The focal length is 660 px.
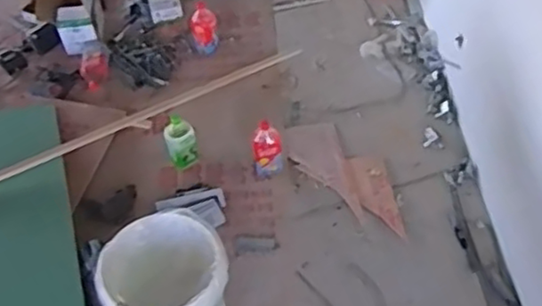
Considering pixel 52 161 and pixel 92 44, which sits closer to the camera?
pixel 52 161

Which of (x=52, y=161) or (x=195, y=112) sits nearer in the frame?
(x=52, y=161)

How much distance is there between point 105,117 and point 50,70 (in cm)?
36.1

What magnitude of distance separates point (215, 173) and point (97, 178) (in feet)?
1.32

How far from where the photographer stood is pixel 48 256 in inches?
84.47

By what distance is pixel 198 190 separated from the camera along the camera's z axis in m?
2.23

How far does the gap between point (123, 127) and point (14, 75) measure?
59.7 cm

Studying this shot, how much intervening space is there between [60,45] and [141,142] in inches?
25.04

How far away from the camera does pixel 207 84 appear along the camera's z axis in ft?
8.52

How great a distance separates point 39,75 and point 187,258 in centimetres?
130.9

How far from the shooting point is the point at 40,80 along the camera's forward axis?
2.61 meters

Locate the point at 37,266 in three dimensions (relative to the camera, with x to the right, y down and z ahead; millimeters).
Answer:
(-748, 363, 2129)

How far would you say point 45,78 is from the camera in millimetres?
2605

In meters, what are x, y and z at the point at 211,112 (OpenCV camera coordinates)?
(-0.223, -0.149, 2.501)

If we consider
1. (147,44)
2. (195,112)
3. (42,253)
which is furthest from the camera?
(147,44)

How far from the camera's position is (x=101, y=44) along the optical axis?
2.70 metres

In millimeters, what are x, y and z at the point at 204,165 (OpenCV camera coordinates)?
(-235, 44, 2338)

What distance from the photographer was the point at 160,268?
1.65 metres

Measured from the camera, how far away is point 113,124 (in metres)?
2.39

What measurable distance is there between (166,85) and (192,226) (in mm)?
1027

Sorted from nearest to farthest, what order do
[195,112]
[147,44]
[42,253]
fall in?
[42,253]
[195,112]
[147,44]

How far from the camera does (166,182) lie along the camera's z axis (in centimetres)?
229.4

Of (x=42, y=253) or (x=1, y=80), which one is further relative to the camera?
(x=1, y=80)
